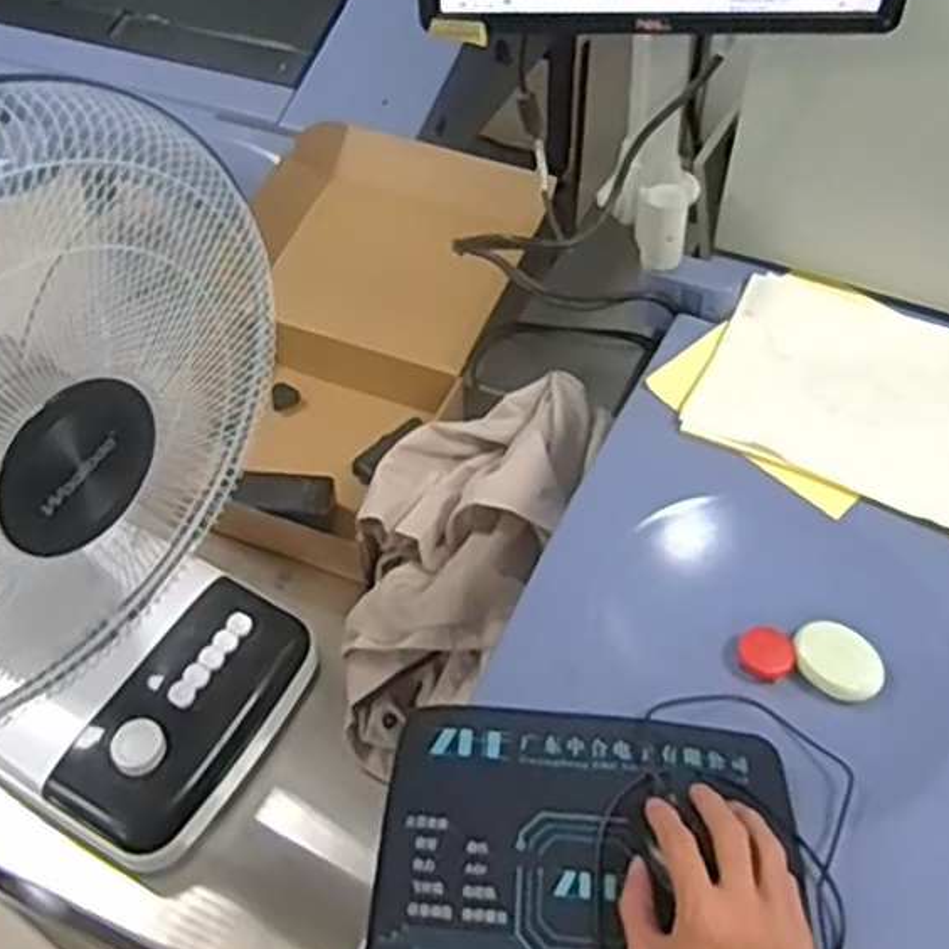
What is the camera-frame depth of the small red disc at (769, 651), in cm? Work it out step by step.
Opposite edges: (734, 654), (795, 654)
Physical size parallel to the image plane ~ 4.5 cm
Size in pixels = 795 - 734 = 61 px
Focal length ~ 990 px
Depth = focal length * physical size / size in pixels = 990 * 4.5 / 61 = 73.0 cm
